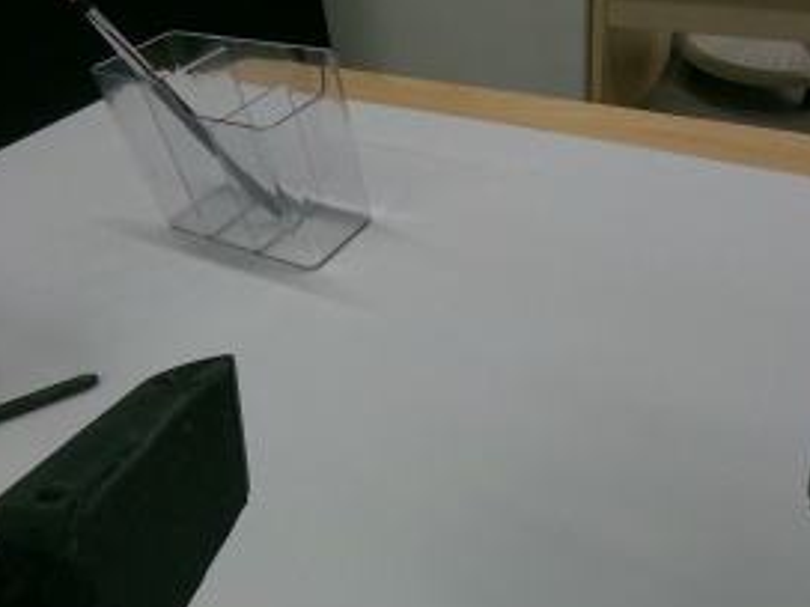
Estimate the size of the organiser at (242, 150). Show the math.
Actual size ≈ 14.8 cm
Opposite edges: (199, 33), (302, 267)
Size in the image = √((302 - 199)² + (267 - 33)²) = 256 px
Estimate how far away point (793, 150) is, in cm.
44.6
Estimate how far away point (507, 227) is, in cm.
37.7
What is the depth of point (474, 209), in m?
0.394
